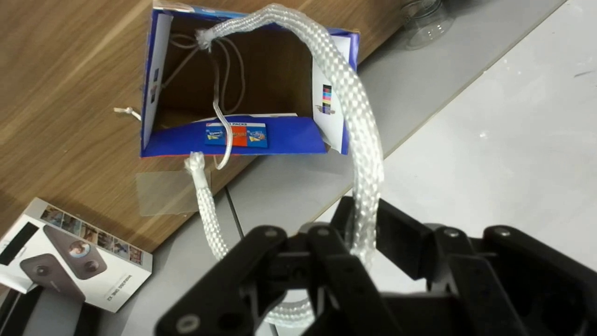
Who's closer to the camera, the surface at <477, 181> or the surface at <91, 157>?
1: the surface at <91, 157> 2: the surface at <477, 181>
2
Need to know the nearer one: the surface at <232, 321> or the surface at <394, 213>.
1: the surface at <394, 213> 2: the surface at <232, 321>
2
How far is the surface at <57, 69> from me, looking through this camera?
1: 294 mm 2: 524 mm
2
